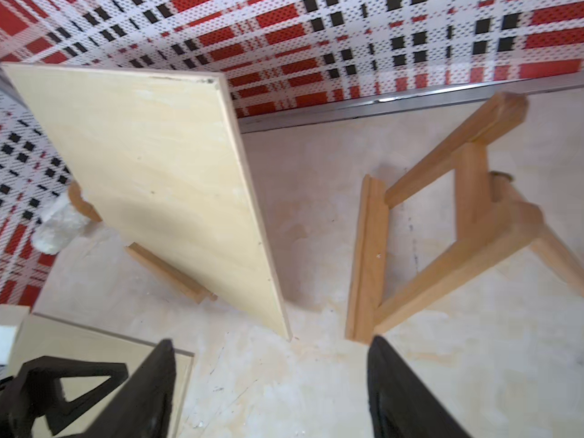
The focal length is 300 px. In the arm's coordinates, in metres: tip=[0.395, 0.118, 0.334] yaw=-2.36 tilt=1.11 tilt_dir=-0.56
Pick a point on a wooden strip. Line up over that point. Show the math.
Wooden strip: pixel (505, 231)
Going straight down, the gripper lands at: (387, 396)
Error right in the image ≈ 0.096 m
Error up in the image ≈ 0.058 m
Image right, in the arm's axes = (cos(yaw), sin(yaw)) = (cos(-2.36), sin(-2.36)) = (-0.710, -0.704)
Image up, in the arm's axes = (-sin(yaw), cos(yaw)) = (0.704, -0.710)
Move = error right * image right + error up * image up = 0.096 * (-0.710, -0.704) + 0.058 * (0.704, -0.710) = (-0.027, -0.109) m
Target = tip + move = (0.395, 0.118) + (-0.027, -0.109) = (0.368, 0.009) m
Length of the move = sqrt((-0.027)^2 + (-0.109)^2) = 0.112 m
Lined up already (within 0.02 m)? 0.112 >= 0.02, so no
